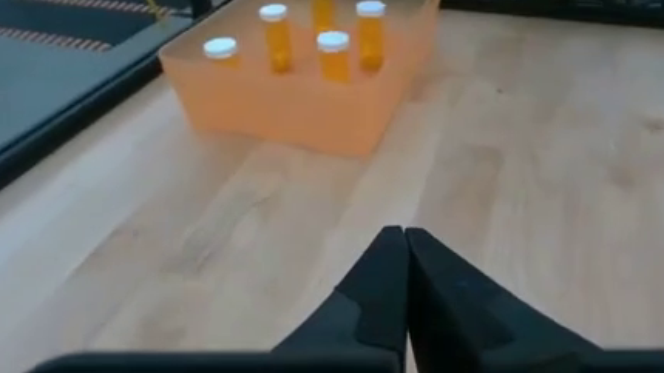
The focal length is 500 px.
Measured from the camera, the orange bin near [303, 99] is 36.1 cm away.
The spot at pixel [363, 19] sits 45.7 cm from the camera.
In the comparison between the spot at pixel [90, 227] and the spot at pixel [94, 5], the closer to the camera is the spot at pixel [90, 227].
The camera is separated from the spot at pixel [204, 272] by 30.7 cm.
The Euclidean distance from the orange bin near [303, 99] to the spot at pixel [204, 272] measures 13.8 cm.
